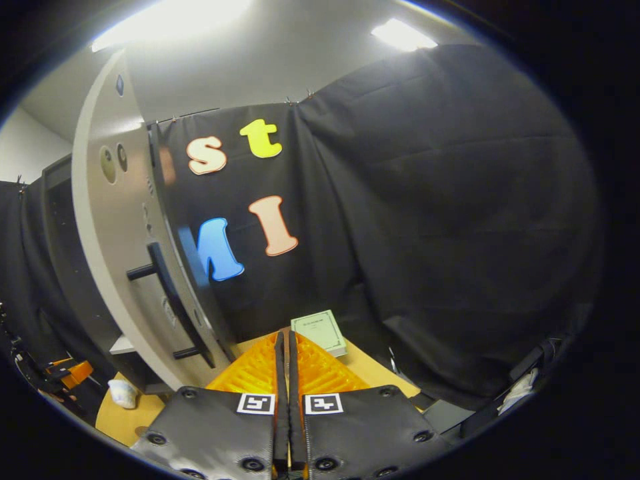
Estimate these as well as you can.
Tell me how far into the scene point column 269, row 101 sits, measured from the camera. (in centimetres) -> 111.2 centimetres
Please report the distance between the lens and point column 257, row 274. (in centimetres) -> 97.1 centimetres
Find the distance between point column 337, row 143 and the camera. (in centimetres) -> 100.0 centimetres
camera to point column 177, row 109 distance pls
(in centimetres) -> 83.6 centimetres
Tell me how far into the scene point column 297, row 313 sits, measured from the camera. (in centimetres) -> 107.4 centimetres
